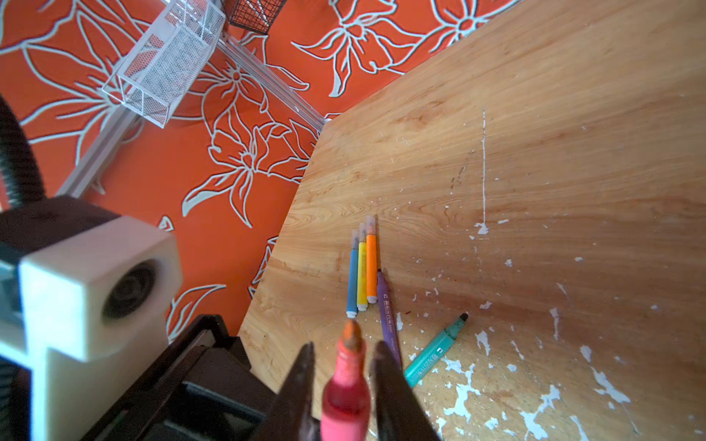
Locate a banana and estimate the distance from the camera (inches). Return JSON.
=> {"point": null, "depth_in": null}
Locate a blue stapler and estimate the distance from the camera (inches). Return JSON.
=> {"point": null, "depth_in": null}
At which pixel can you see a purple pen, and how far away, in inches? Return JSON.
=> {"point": [386, 312], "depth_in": 12.1}
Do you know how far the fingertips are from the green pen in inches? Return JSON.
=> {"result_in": 7.5}
